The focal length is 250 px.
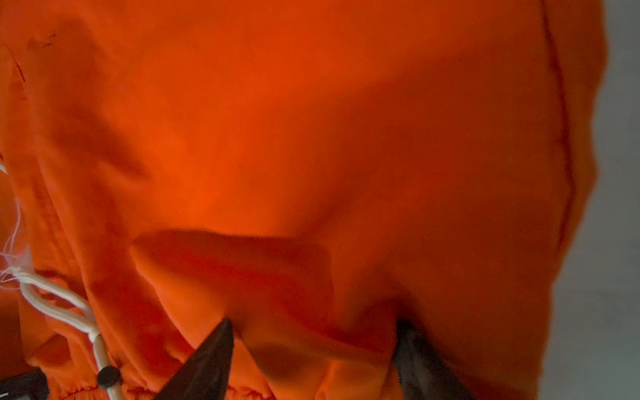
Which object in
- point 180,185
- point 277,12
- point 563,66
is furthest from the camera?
point 180,185

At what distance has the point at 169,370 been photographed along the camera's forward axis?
0.127 metres

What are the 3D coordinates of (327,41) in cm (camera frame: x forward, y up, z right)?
(8.3, 5.1, 0.2)

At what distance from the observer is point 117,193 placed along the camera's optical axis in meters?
0.124

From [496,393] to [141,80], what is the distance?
0.184m

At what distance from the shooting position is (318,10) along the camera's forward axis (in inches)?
3.19

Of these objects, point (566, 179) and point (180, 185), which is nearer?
point (566, 179)

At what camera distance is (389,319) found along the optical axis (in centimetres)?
9.4

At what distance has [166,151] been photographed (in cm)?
11.3

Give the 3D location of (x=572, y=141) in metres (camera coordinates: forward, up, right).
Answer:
(0.069, 0.015, 0.069)

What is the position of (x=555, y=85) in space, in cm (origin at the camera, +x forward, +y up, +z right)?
(6.8, 3.0, 6.4)

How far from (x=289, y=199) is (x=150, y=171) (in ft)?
0.244

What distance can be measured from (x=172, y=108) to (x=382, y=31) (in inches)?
3.64

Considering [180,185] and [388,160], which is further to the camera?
[180,185]

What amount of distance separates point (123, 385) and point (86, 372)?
0.171ft

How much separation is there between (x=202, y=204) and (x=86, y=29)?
108 mm

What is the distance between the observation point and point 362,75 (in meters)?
0.082

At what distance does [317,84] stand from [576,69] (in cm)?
7.2

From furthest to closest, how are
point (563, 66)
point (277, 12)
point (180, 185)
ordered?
point (180, 185), point (277, 12), point (563, 66)

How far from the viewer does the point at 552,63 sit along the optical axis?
6.7cm

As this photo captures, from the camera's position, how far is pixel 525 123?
7.2 cm

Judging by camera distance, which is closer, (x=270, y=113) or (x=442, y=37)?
(x=442, y=37)

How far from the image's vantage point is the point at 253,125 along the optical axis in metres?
0.097
